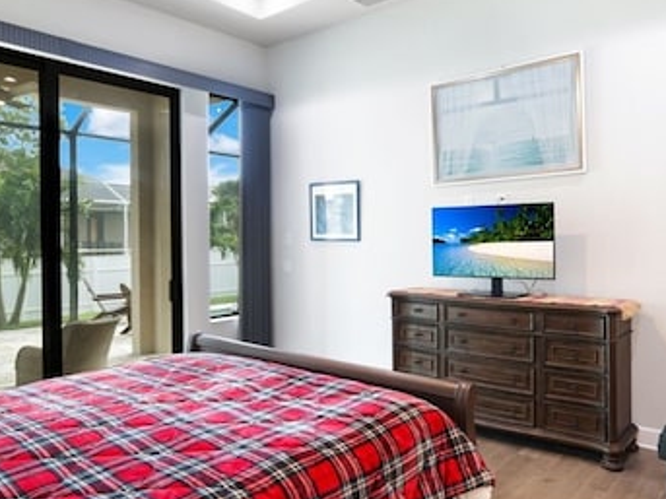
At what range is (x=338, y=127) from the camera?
4874mm

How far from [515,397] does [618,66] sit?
2130 mm

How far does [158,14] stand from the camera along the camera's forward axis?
451cm

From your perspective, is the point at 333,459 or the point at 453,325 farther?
the point at 453,325

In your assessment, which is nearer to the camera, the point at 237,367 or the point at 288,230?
the point at 237,367

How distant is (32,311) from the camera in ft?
12.8

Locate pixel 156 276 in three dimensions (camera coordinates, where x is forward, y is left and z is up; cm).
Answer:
(468, 144, -22)

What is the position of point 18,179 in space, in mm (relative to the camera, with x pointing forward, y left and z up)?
(3828, 2084, 467)

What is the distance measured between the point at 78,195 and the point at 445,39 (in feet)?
9.59

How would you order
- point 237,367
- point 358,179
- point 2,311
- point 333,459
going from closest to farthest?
point 333,459, point 237,367, point 2,311, point 358,179

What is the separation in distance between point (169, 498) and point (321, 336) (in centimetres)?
377

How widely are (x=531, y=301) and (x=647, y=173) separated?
3.43 ft

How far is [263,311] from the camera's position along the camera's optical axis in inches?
208

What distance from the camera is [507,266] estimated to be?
352 cm

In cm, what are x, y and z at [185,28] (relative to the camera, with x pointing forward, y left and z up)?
(470, 122, 184)

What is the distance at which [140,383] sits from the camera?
2.37 meters

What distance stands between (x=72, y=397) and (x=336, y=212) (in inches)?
118

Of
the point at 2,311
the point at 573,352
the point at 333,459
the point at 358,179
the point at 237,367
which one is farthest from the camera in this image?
the point at 358,179

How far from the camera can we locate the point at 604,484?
2867mm

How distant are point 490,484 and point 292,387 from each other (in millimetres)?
819

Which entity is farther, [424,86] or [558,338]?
[424,86]

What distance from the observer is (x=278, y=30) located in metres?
4.96

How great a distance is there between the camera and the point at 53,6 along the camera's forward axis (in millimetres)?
3899
